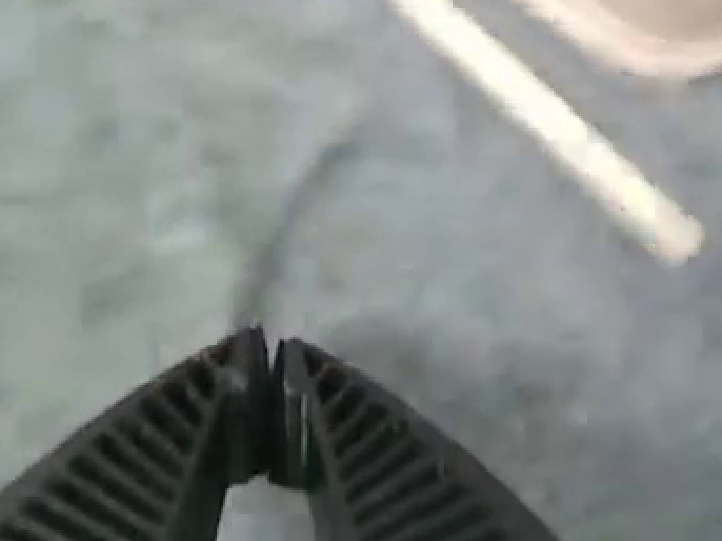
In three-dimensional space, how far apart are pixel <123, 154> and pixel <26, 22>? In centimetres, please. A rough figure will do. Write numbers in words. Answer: three centimetres
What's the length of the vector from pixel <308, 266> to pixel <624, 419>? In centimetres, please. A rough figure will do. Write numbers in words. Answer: five centimetres
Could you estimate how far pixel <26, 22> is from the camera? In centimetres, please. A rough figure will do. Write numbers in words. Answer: sixteen centimetres
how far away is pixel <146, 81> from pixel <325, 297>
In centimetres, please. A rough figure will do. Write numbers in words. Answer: five centimetres
